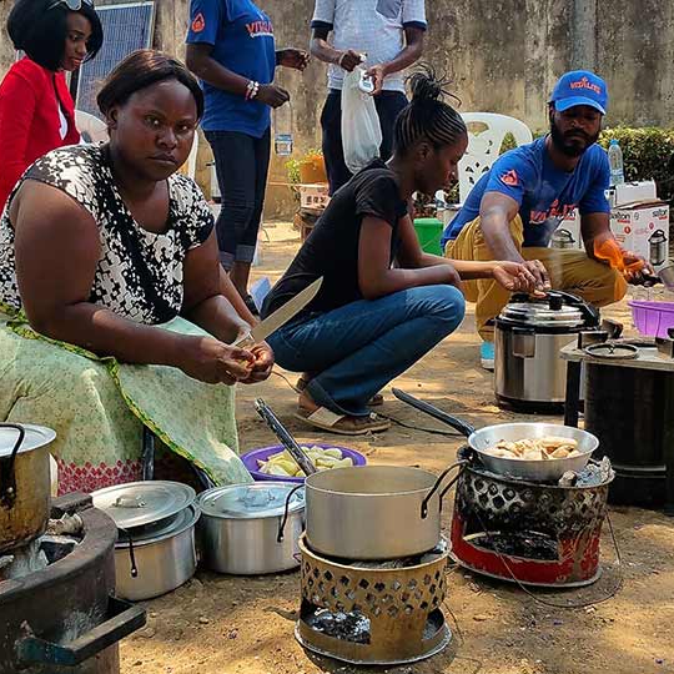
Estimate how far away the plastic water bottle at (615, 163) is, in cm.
850.8
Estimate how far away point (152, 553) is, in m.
2.602
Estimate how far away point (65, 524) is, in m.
2.012
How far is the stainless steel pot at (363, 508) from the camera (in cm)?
226.4
